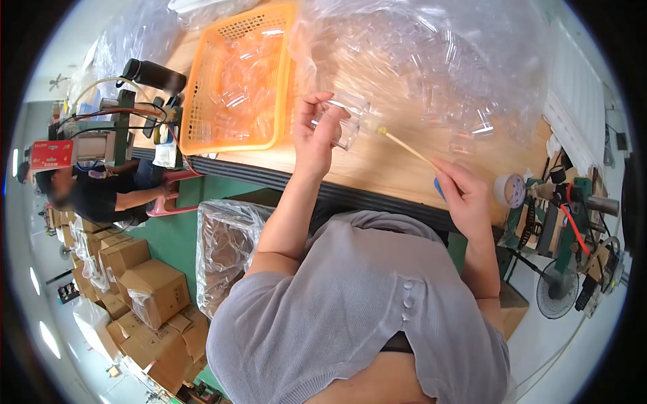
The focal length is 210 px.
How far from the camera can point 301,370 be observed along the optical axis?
0.467ft

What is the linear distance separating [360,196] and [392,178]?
0.084m

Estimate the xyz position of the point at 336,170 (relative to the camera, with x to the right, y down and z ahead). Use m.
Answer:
(0.032, -0.080, 0.468)

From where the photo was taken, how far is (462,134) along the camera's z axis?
1.273 ft

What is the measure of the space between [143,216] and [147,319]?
1.128 m

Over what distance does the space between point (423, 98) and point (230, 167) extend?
1.669 ft

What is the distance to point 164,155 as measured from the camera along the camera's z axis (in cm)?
50.8

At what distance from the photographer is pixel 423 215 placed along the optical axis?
426mm

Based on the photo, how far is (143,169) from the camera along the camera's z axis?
0.820m

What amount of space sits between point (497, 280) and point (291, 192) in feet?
1.318

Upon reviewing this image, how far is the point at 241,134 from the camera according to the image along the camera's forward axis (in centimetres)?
48.4

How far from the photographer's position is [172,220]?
1.601 meters

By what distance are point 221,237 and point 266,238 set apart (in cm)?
52.1

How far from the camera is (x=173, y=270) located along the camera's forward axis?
70.69 inches

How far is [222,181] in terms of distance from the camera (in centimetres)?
131.0

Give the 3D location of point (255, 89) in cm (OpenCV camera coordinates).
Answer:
(-17.8, -30.6, 46.0)

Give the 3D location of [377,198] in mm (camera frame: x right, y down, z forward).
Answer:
(120, -15, 445)

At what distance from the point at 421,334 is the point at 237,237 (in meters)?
0.815
